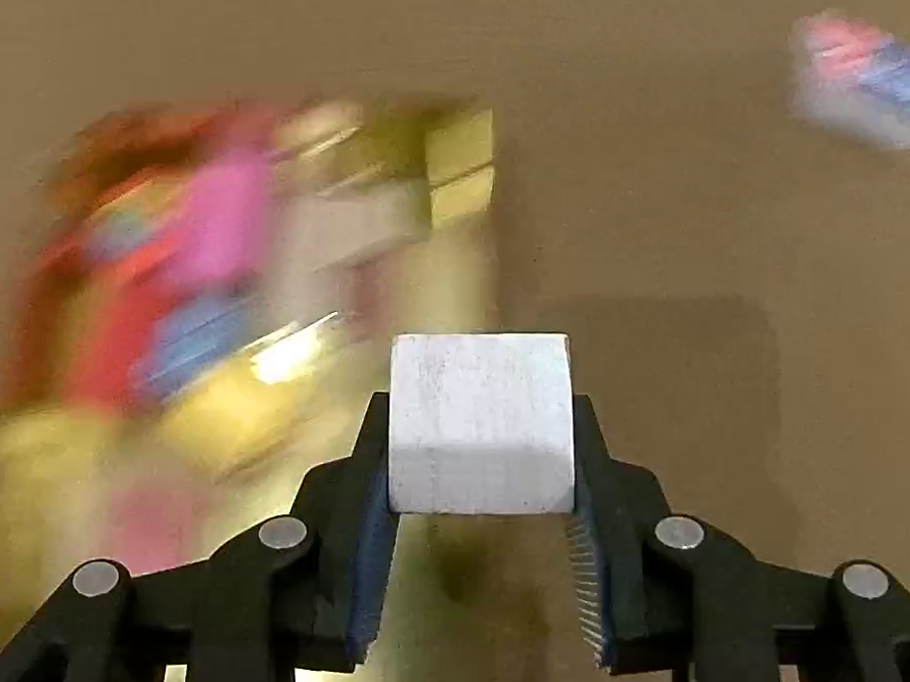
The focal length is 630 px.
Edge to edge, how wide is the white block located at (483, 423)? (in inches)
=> 1.2 in, roughly.
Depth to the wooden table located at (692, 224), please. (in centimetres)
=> 26.1 cm.
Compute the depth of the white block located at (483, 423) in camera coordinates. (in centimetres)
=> Looks like 10.2 cm.
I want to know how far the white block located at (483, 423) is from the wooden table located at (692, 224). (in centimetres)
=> Close to 18.7 cm.
